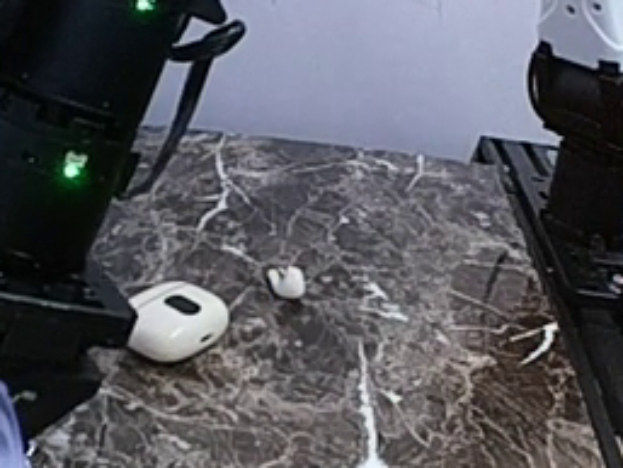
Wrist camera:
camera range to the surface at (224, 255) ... 19.8in.
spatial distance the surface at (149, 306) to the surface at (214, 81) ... 16.6in.
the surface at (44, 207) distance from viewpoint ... 10.1in.
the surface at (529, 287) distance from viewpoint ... 20.2in.
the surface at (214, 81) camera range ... 30.7in.
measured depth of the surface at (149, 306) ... 15.6in.
